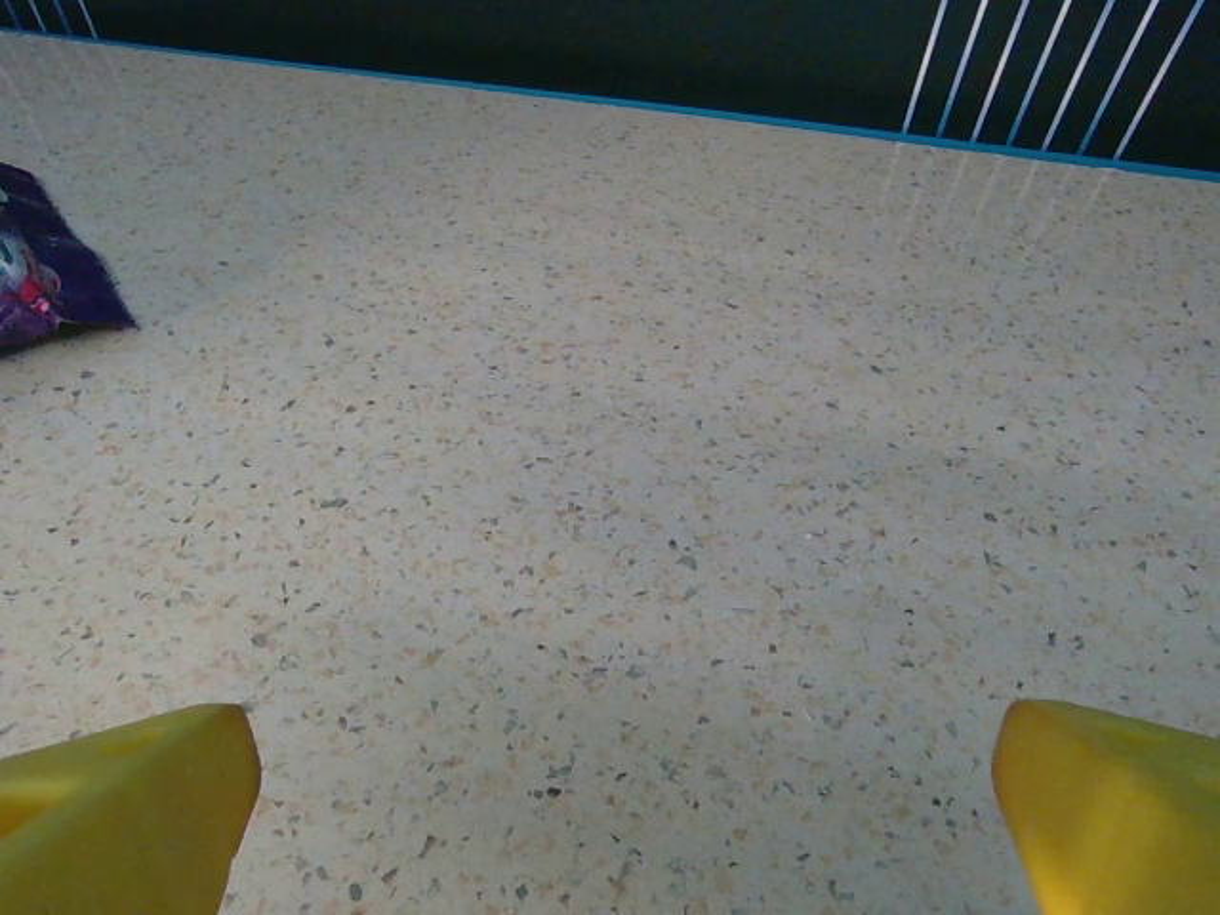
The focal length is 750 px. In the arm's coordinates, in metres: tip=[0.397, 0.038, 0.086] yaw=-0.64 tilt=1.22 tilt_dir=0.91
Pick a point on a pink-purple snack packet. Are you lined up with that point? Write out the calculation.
Pink-purple snack packet: at (37, 286)
Going straight down, the gripper lands at: (606, 901)
Offset right in the picture ≈ -0.191 m
Offset up in the picture ≈ 0.174 m
Picture right, in the arm's axes = (cos(yaw), sin(yaw)) = (cos(-0.64), sin(-0.64)) = (0.802, -0.597)
Picture up, in the arm's axes = (-sin(yaw), cos(yaw)) = (0.597, 0.802)
Move = offset right × picture right + offset up × picture up = -0.191 × (0.802, -0.597) + 0.174 × (0.597, 0.802) = (-0.049, 0.254) m
Target = tip + move = (0.397, 0.038) + (-0.049, 0.254) = (0.348, 0.292) m
Distance to move = √((-0.049)² + 0.254²) = 0.259 m
Lined up (within 0.02 m)? 0.259 ≥ 0.02, so no
